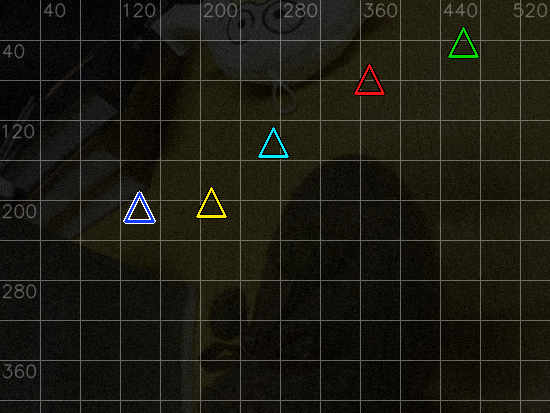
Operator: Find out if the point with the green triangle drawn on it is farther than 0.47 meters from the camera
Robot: No.
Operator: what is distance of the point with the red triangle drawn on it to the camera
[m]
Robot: Roughly 0.294 meters.
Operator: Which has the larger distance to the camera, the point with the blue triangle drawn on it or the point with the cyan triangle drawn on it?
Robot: The point with the blue triangle drawn on it.
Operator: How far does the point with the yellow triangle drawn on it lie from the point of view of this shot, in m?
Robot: Roughly 0.315 meters.
